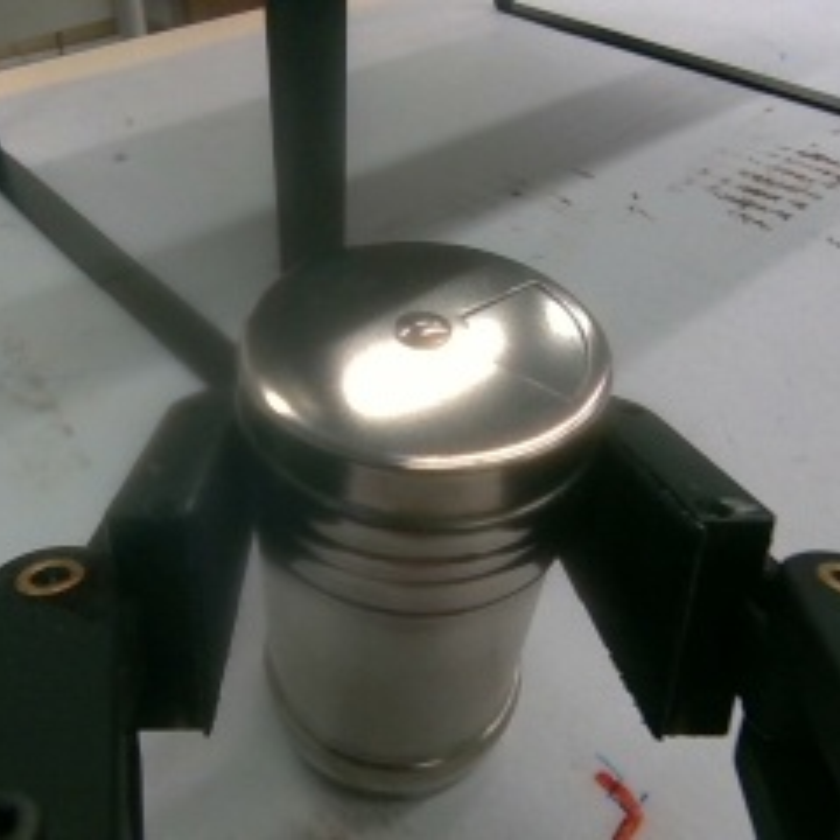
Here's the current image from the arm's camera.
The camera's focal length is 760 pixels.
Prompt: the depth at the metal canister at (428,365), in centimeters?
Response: 6.8 cm

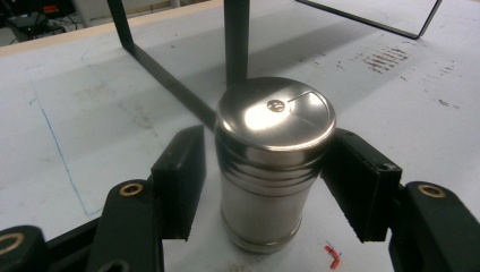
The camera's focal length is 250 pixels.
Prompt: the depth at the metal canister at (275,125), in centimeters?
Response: 6.9 cm

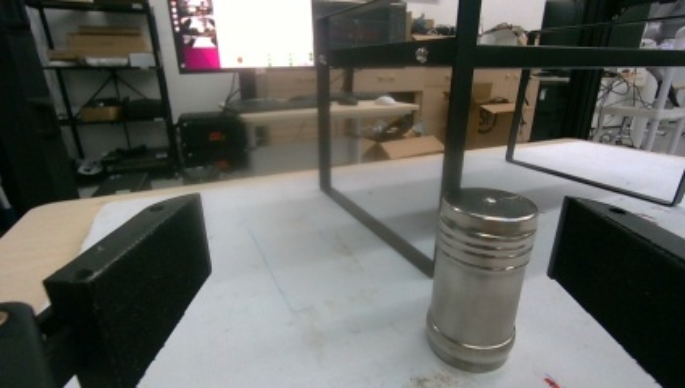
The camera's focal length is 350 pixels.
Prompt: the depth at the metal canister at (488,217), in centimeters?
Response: 14.1 cm

